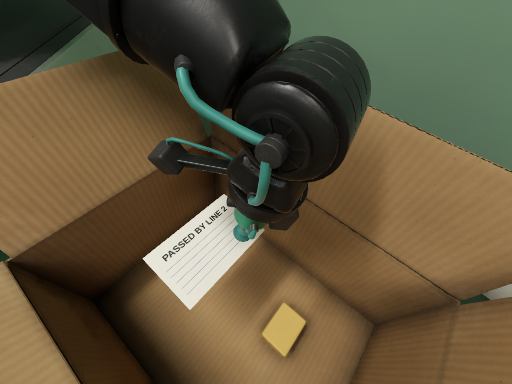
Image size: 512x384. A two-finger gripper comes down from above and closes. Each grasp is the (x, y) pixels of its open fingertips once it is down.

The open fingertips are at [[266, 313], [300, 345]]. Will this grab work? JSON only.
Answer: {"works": true}

